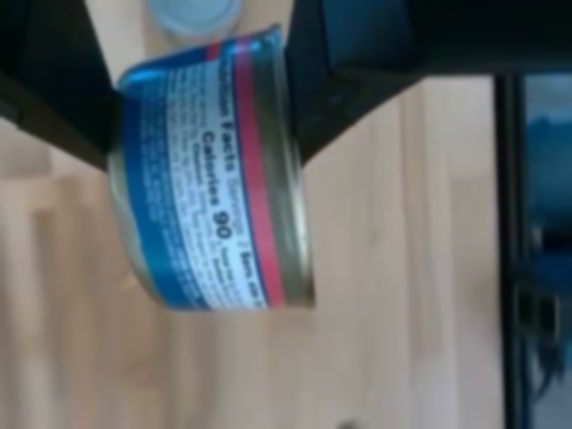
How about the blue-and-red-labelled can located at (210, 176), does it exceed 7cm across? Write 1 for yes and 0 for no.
0
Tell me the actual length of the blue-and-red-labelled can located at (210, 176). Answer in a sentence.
Taking its longest dimension, the blue-and-red-labelled can located at (210, 176) measures about 6.6cm.
